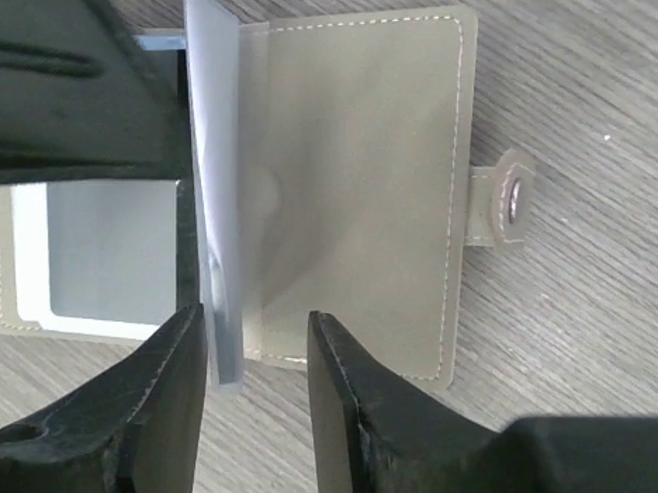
Prompt: Camera distance of the spot at column 56, row 134? (in inches)
Response: It's about 4.9 in away.

Prompt: For this image, determine the depth of the spot at column 648, row 176. (in inches)
Response: I'd estimate 7.2 in.

Prompt: Between the spot at column 194, row 379 and the spot at column 584, row 339, which is nearer the lens?
Response: The spot at column 194, row 379, by the look of it.

Prompt: At what distance from the camera does the spot at column 343, row 350 appear? (in inches)
Response: Approximately 4.5 in.

Prompt: Compute the depth of the spot at column 346, row 322 in camera coordinates. (in inches)
Response: The depth is 7.6 in.

Prompt: I need the actual distance from the spot at column 343, row 350 to the spot at column 56, row 134, not the on-screen one. (in inches)
Response: They're about 2.9 in apart.

